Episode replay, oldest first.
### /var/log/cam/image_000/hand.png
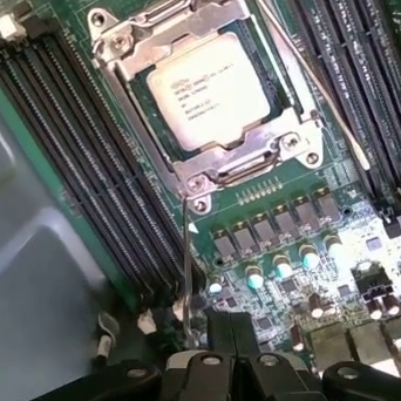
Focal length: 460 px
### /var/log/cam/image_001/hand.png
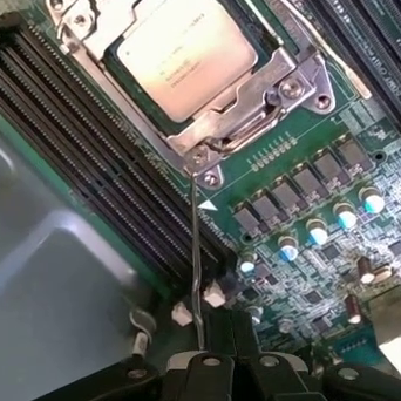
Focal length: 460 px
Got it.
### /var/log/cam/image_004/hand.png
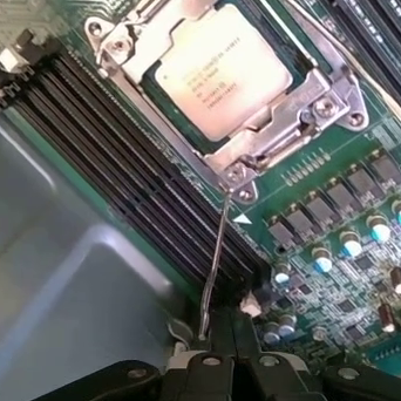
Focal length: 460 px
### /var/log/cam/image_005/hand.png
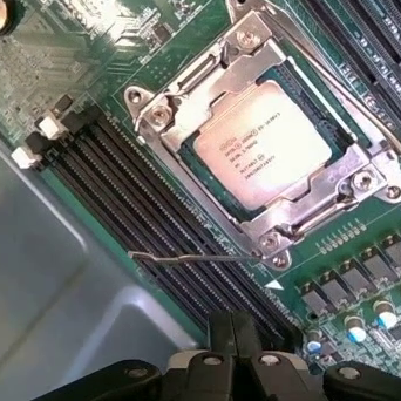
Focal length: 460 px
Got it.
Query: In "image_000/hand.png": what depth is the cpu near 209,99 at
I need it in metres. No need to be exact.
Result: 0.19 metres.
